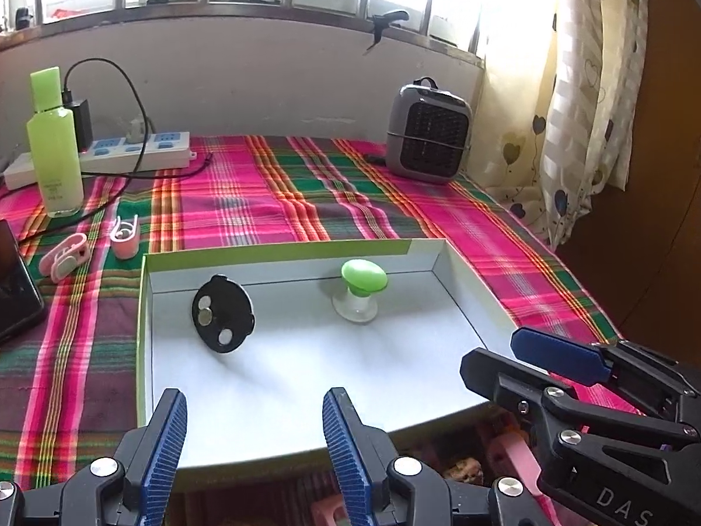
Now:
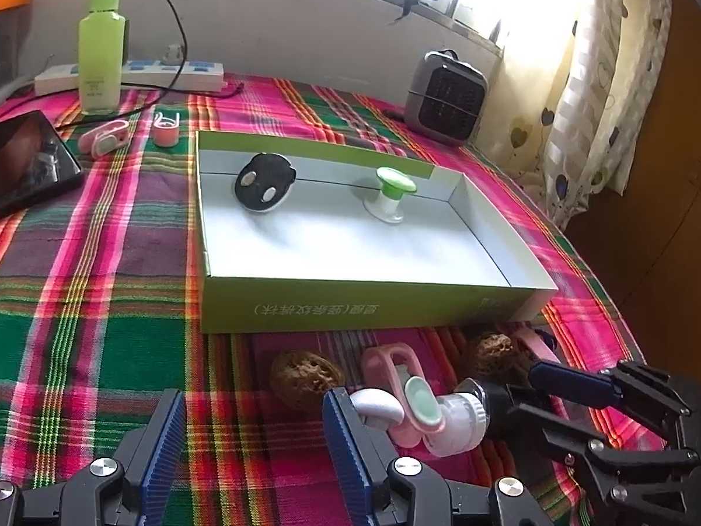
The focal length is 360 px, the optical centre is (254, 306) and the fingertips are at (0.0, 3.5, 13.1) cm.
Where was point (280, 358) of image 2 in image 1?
out of view
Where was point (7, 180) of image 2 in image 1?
out of view
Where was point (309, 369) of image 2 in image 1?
out of view
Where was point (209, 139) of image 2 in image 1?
[159, 258]
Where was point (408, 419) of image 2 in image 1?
out of view
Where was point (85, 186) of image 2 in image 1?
[49, 320]
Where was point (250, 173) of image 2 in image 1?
[205, 301]
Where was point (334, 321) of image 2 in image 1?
[282, 476]
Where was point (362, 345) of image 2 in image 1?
[316, 489]
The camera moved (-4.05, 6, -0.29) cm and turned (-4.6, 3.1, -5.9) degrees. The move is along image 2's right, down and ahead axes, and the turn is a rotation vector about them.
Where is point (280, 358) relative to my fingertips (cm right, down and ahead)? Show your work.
Match in image 1: out of view, so can't triangulate
Depth ~ 14.0 cm
Right of the camera = (x - centre x) * depth / focal length = (280 - 254) * 14.0 / 360 = 1.0 cm
Down from the camera = (y - centre y) * depth / focal length = (358 - 306) * 14.0 / 360 = 2.0 cm
Offset = (right, down, depth) - fingertips = (1.0, 2.0, 14.0) - (0.0, 3.5, 13.1) = (1.0, -1.5, 0.9) cm
If I closed now, would that point be between the fingertips? maybe
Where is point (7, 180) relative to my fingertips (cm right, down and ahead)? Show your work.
Match in image 1: out of view, so can't triangulate
Depth ~ 20.1 cm
Right of the camera ~ -17.5 cm
Down from the camera ~ -9.0 cm
Offset = (right, down, depth) - fingertips = (-17.5, -9.0, 20.1) - (0.0, 3.5, 13.1) = (-17.5, -12.5, 7.0) cm
If I closed now, would that point be between the fingertips? no
